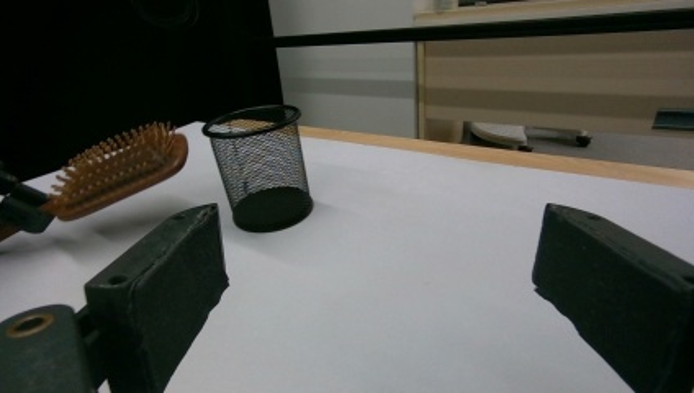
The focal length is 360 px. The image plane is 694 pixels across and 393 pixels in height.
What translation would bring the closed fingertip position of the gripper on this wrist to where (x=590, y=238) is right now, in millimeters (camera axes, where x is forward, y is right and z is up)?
(-34, 45, -1)

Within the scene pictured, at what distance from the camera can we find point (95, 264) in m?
0.315

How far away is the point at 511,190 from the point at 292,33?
5.057 feet

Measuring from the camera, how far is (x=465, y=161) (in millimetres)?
428

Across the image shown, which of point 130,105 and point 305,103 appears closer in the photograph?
point 130,105

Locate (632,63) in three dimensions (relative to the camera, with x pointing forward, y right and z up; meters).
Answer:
(1.068, 0.871, 0.407)

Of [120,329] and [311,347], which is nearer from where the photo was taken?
[120,329]

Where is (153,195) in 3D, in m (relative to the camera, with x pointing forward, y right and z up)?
(0.434, -0.236, 0.002)

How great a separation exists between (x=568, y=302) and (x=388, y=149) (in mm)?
412

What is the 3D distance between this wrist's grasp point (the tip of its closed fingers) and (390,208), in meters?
0.240

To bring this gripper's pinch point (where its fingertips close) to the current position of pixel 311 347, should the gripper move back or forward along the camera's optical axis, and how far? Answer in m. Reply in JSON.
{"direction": "forward", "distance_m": 0.102}

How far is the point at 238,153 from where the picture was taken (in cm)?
30.1

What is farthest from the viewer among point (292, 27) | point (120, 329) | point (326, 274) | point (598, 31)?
point (292, 27)

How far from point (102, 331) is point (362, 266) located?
226 mm

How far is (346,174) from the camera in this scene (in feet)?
1.417

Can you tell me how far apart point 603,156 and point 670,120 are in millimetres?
641

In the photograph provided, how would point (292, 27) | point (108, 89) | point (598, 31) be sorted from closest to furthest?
point (598, 31) < point (108, 89) < point (292, 27)

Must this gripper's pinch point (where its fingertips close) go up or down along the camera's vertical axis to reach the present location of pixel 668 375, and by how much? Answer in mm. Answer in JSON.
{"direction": "down", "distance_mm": 23}

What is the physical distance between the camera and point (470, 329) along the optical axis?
0.214m

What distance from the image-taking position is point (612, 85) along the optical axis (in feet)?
3.680

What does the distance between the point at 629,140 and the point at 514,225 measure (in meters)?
2.008

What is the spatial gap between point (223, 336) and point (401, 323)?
115mm

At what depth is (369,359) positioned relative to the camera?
0.203m

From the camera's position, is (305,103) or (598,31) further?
(305,103)

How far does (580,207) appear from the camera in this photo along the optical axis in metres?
0.318

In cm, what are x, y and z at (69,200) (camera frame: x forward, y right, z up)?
(33.4, -26.2, -0.3)

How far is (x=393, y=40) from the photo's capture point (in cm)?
113.3
